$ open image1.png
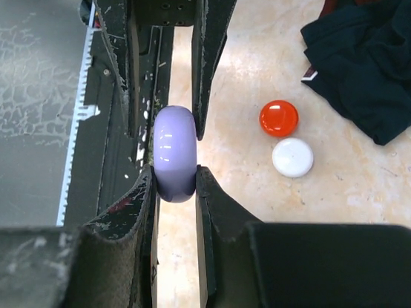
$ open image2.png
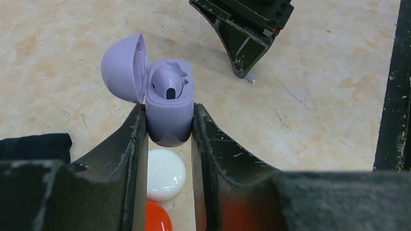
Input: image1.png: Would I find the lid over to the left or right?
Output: right
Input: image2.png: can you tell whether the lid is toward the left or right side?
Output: left
